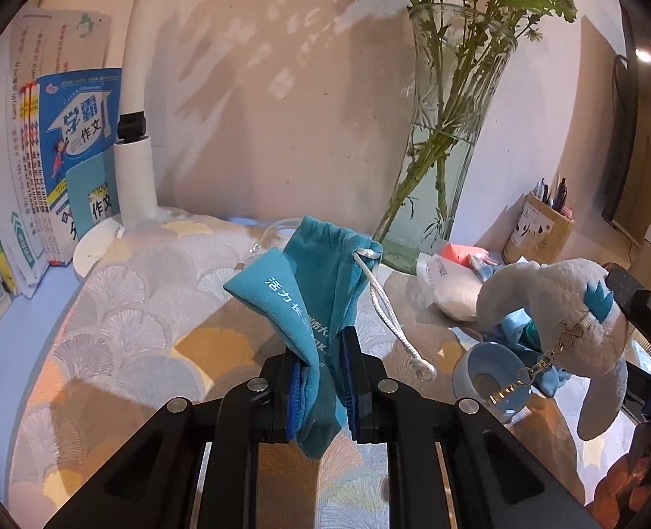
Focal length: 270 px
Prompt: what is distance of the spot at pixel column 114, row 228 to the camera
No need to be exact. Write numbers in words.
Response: two hundred thirty-two millimetres

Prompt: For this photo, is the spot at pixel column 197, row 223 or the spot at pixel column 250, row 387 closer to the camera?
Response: the spot at pixel column 250, row 387

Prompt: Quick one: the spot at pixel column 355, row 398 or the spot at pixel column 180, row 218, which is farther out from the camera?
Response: the spot at pixel column 180, row 218

